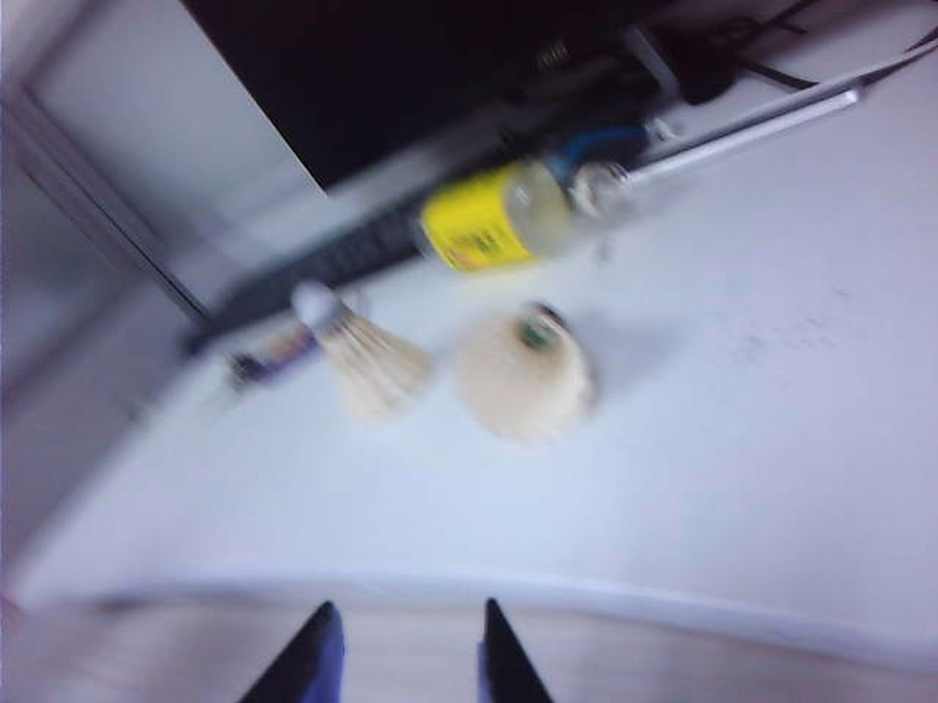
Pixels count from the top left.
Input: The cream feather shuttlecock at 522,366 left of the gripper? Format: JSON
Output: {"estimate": false}
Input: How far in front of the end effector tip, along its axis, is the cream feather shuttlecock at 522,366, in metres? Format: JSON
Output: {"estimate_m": 0.219}
